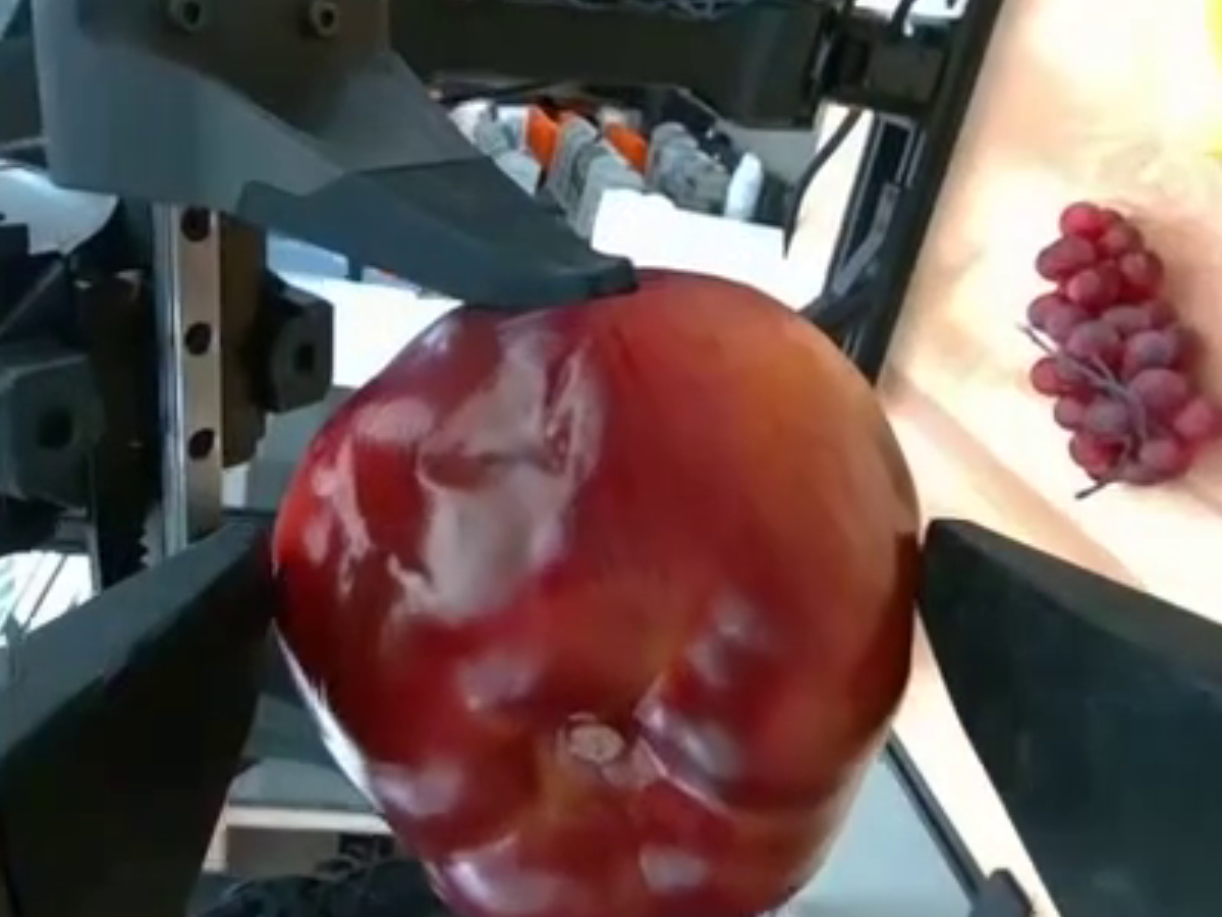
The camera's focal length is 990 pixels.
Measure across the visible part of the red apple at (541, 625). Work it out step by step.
True span ≈ 6.3 cm
Edge pixels: (301, 672), (913, 553)
Apparent span = √((913 − 301)² + (672 − 553)²) = 623 px
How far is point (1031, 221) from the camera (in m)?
0.51
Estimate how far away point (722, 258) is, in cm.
232.6
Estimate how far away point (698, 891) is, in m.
0.09
